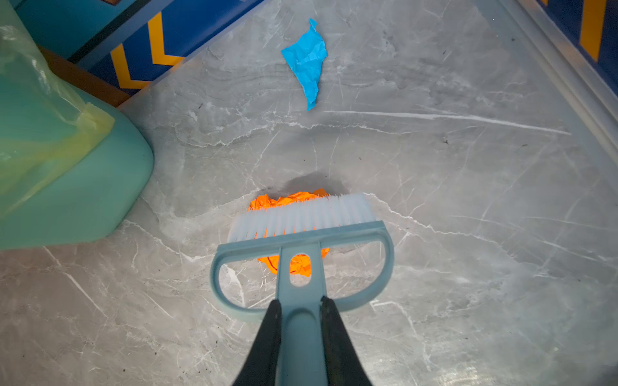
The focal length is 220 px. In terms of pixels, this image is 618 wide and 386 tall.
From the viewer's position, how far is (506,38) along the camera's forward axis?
0.230 m

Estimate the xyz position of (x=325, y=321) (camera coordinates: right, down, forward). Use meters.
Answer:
(0.008, 0.042, 0.072)

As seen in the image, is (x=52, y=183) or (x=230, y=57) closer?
(x=52, y=183)

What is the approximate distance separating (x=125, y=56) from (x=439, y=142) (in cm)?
48.9

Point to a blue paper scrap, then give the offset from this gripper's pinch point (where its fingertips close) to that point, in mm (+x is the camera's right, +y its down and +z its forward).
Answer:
(306, 63), offset (9, -203, 193)

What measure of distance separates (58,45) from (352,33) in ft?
1.403

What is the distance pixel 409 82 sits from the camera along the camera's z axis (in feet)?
0.814

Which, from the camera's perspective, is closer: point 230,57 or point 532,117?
point 532,117

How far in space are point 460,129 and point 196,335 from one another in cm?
38.6

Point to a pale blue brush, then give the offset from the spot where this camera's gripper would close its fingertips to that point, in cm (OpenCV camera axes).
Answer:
(301,234), offset (0.1, -2.5, 2.7)

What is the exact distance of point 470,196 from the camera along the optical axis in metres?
0.213

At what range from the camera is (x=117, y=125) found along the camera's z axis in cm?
30.7

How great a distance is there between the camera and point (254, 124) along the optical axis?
0.305 metres

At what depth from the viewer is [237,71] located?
330mm

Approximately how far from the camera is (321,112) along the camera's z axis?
0.906 ft

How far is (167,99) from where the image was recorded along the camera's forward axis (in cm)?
36.7

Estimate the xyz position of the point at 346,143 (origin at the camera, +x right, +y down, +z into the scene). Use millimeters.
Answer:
(54, -48, 260)

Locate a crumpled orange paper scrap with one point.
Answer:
[287,200]

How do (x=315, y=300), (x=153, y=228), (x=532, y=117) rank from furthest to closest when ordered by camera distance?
1. (x=153, y=228)
2. (x=532, y=117)
3. (x=315, y=300)

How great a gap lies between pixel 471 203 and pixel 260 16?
0.367 meters
